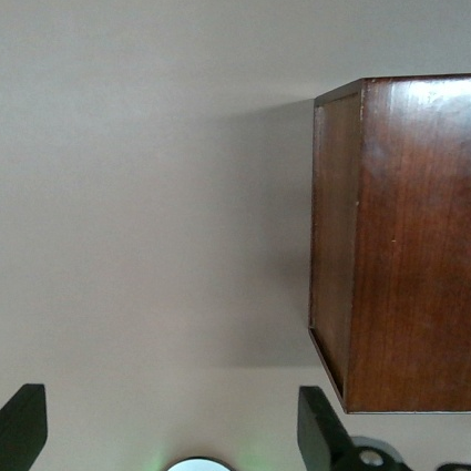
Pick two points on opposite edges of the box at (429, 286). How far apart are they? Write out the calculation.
True span ≈ 33.9 cm
Edges: (429, 77), (429, 411)
Span in pixels = 411 - 77 = 334 px
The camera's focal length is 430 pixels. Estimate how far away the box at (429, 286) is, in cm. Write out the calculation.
Depth = focal length · true span / span in pixels = 430 · 33.9 / 334 = 43.6 cm
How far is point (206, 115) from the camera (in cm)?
60.0
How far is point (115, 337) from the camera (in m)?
0.688
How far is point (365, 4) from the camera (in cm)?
55.6
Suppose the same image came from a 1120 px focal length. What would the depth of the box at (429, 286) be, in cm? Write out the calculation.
Depth = focal length · true span / span in pixels = 1120 · 33.9 / 334 = 113.7 cm
